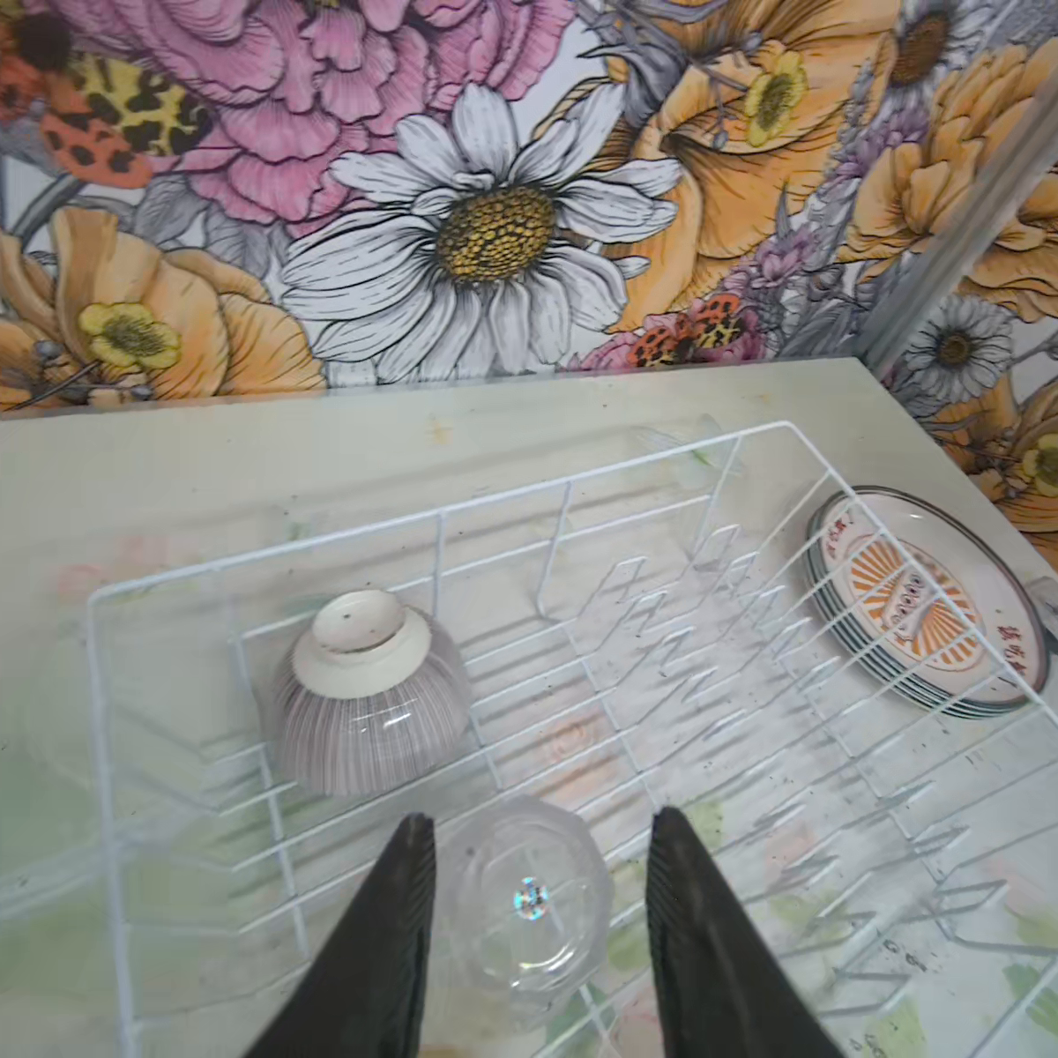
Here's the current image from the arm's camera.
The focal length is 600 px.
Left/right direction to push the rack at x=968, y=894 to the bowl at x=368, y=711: left.
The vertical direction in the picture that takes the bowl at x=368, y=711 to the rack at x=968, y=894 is down.
